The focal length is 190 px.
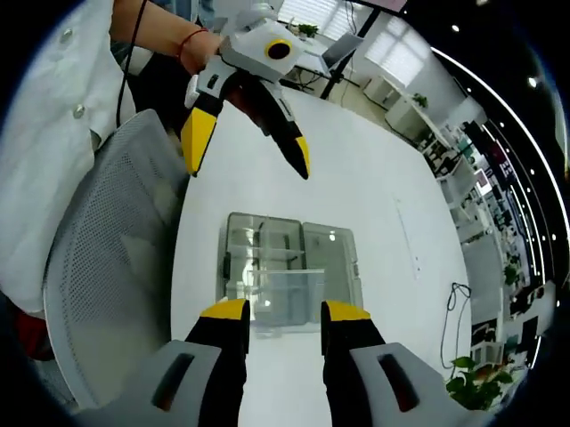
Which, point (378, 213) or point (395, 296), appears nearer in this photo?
point (395, 296)

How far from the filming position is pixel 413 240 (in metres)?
0.48

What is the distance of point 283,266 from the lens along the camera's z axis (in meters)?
0.30

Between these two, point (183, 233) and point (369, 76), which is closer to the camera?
point (183, 233)

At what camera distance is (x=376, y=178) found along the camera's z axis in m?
0.53

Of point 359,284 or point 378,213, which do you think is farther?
point 378,213

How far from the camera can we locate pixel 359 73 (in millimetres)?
3357

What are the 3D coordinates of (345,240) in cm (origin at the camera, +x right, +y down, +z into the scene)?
(11.2, 4.2, 34.1)

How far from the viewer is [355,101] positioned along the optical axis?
2942 millimetres

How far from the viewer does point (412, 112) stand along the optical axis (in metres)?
2.52

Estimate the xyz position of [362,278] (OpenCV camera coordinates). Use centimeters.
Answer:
(15.5, 12.3, 34.9)

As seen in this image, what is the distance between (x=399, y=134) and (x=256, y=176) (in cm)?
384.0

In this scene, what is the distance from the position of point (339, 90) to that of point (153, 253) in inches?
154.75

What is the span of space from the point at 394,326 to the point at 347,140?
1.846 ft

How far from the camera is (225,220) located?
0.30 m

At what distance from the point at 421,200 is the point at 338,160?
0.43 meters

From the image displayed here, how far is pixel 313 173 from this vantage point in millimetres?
430

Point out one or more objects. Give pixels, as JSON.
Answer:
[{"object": "divider", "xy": [285, 298]}, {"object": "grey mesh chair", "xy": [107, 276]}]
